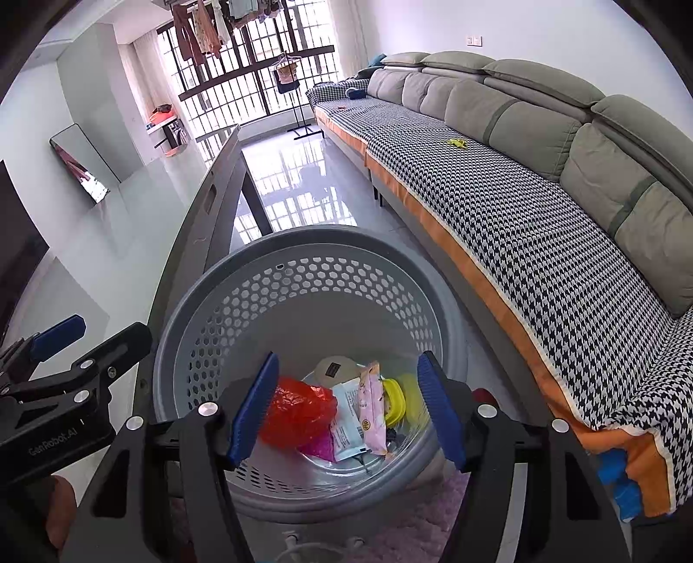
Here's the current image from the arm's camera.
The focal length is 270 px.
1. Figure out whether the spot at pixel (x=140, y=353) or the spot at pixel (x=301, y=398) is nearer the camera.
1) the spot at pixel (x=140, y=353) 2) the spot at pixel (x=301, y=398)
1) the spot at pixel (x=140, y=353)
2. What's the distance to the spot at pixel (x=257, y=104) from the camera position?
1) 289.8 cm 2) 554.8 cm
1) 289.8 cm
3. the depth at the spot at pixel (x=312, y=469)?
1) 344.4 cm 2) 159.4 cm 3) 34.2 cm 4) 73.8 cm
3) 34.2 cm
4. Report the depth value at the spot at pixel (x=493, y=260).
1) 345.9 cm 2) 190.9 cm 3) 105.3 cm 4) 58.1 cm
4) 58.1 cm
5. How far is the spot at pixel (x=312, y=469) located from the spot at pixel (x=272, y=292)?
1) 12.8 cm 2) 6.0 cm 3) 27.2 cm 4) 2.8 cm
3) 27.2 cm
